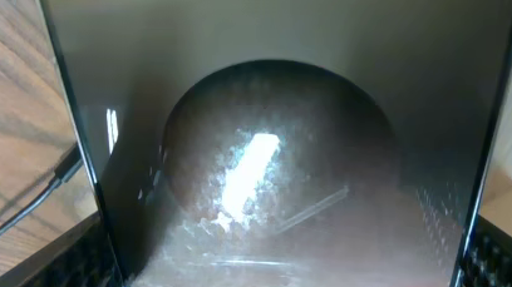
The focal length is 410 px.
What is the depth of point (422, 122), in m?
0.079
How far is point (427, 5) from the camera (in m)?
0.070
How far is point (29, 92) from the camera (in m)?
0.215
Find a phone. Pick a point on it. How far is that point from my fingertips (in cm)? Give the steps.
Where the fingertips would meet: at (293, 234), depth ≈ 9.5 cm
Phone: at (285, 6), depth ≈ 7.1 cm
Ahead = object depth - fingertip depth = 7.1 - 9.5 = -2.4 cm
Right of the fingertips ≈ -0.1 cm
Down from the fingertips ≈ -4.8 cm
Straight-line distance = sqrt(ahead^2 + right^2 + down^2) = sqrt((-2.4)^2 + (-0.1)^2 + (-4.8)^2) = 5.4 cm
